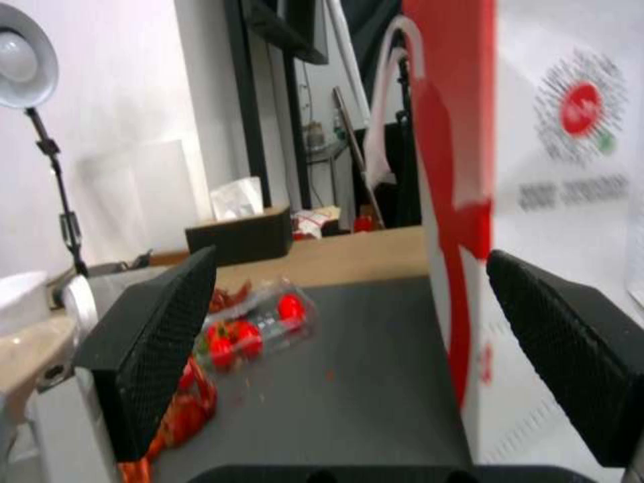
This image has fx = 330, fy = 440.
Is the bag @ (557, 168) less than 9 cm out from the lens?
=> no
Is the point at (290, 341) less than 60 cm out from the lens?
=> yes
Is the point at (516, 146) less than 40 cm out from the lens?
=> yes
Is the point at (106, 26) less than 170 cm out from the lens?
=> yes
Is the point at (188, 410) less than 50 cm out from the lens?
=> yes
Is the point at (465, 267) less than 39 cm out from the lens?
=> yes
